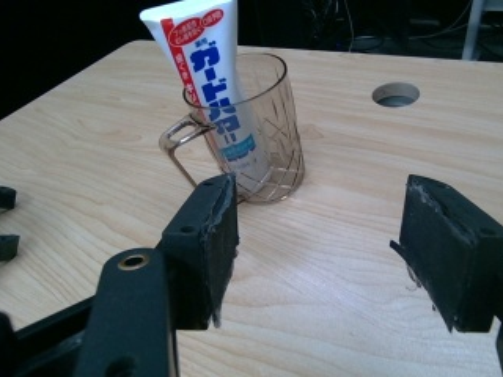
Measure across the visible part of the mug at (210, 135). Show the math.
Real span ≈ 9.9 cm
Endpoints: (159, 144), (296, 121)
Apparent span = sqrt((296 - 159)^2 + (144 - 121)^2) = 139 px
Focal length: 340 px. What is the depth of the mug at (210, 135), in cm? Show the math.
Depth = focal length * real span / apparent span = 340 * 9.9 / 139 = 24.2 cm
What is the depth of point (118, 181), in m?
0.355
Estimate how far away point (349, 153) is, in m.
0.317
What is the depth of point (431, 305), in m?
0.207
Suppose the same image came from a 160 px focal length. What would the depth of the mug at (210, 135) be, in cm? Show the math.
Depth = focal length * real span / apparent span = 160 * 9.9 / 139 = 11.4 cm
